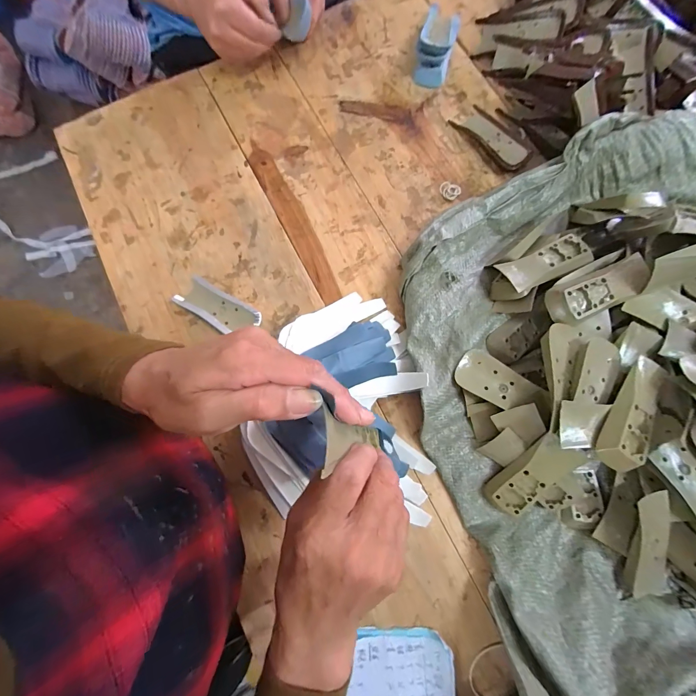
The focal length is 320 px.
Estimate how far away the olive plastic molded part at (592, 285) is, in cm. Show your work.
Endpoints: (548, 312), (647, 264)
Physical size ~ 11.3 cm
Size in the image = sqrt((647 - 548)**2 + (312 - 264)**2) = 110 px
Distance = focal length * physical size / size in the image = 320 * 11.3 / 110 = 32.9 cm
